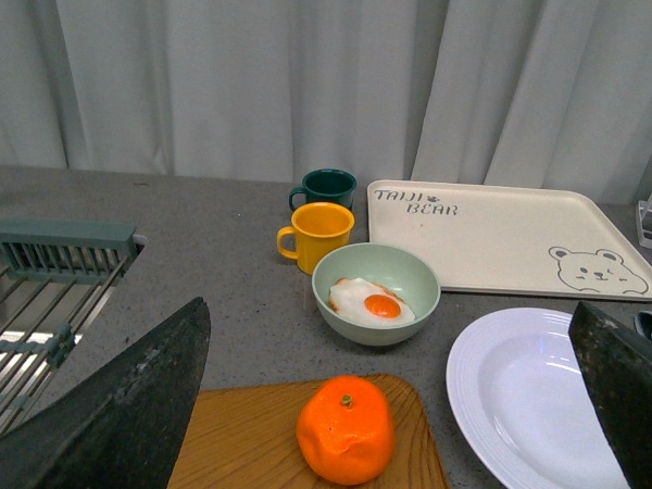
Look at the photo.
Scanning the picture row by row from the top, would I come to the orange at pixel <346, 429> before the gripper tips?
No.
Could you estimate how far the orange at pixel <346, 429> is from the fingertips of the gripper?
0.230 m, roughly.
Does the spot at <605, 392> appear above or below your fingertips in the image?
In the image, the spot at <605, 392> is below the fingertips.
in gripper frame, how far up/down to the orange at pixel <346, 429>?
It's 0.200 m down.
